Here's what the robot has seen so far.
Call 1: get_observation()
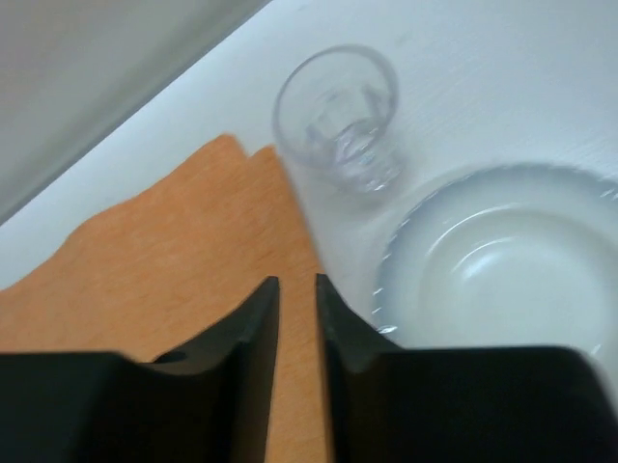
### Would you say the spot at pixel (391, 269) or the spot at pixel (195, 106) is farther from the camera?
It's the spot at pixel (195, 106).

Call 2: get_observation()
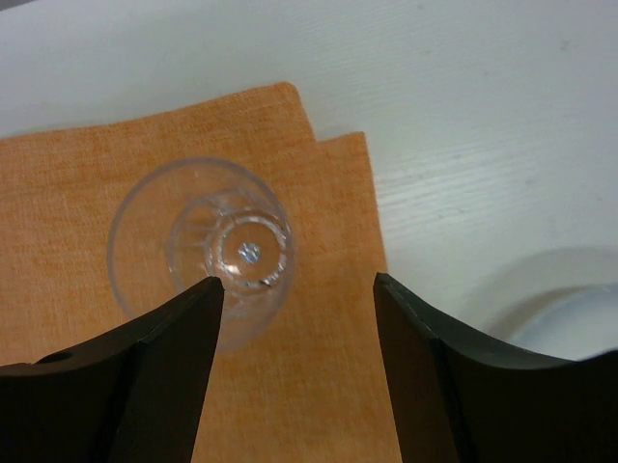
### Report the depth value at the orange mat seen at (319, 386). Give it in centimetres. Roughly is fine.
23 cm, roughly.

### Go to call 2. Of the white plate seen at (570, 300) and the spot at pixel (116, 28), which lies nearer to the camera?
The white plate seen at (570, 300) sits closer.

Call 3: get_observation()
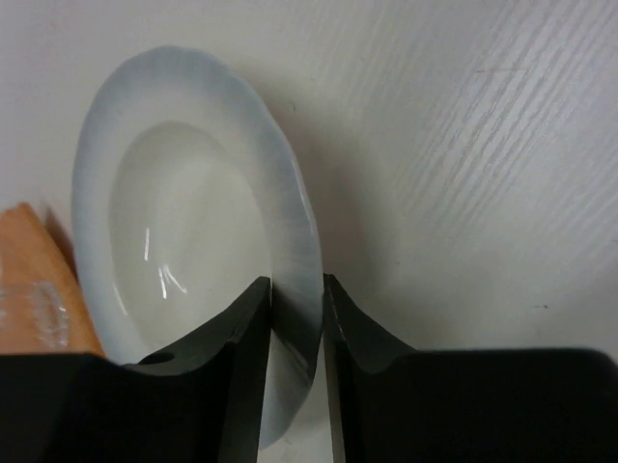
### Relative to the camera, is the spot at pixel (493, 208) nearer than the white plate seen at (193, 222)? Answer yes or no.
yes

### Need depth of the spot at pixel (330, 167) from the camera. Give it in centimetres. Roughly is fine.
16 cm from the camera.

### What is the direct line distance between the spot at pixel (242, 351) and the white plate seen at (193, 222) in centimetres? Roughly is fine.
That's roughly 12 cm.

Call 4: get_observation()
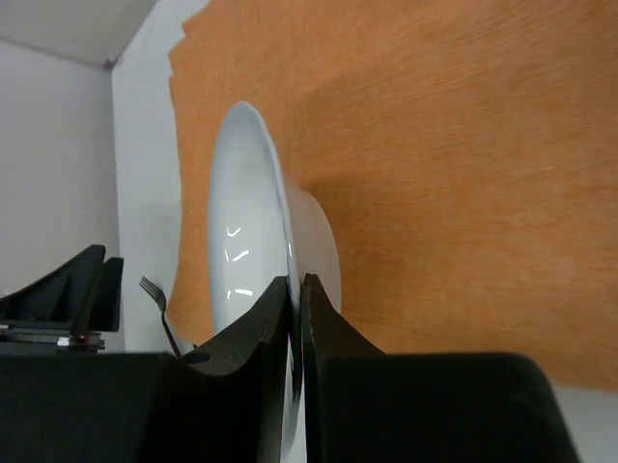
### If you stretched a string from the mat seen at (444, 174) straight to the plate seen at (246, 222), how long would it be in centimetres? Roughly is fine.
About 13 cm.

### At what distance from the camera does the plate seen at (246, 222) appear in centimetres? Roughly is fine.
The depth is 25 cm.

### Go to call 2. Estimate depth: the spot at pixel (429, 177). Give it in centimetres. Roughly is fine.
I'd say 25 cm.

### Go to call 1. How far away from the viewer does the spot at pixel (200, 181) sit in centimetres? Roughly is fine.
Close to 37 cm.

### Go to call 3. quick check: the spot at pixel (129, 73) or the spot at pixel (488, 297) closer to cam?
The spot at pixel (488, 297) is closer to the camera.

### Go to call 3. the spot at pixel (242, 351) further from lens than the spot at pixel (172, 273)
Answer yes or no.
no

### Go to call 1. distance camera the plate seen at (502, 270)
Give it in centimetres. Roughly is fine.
Maybe 26 cm.

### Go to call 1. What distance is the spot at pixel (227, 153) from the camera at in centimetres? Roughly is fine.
Looks like 36 cm.

